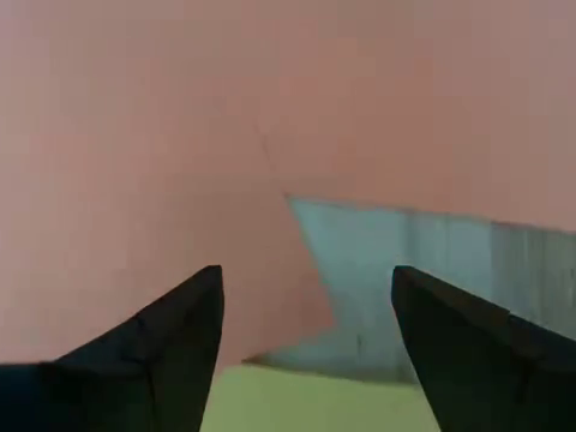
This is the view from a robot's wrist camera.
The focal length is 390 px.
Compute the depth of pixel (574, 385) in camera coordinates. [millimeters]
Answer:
Looks like 51 mm.
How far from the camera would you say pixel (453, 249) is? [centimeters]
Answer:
Pixel (453, 249) sits about 13.0 cm away.
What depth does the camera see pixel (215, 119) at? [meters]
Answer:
Pixel (215, 119) sits about 0.144 m away.
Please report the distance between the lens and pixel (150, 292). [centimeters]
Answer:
It's roughly 13.2 cm from the lens.
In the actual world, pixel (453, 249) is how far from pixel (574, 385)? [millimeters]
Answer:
The distance is about 82 mm.
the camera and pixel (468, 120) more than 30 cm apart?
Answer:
no
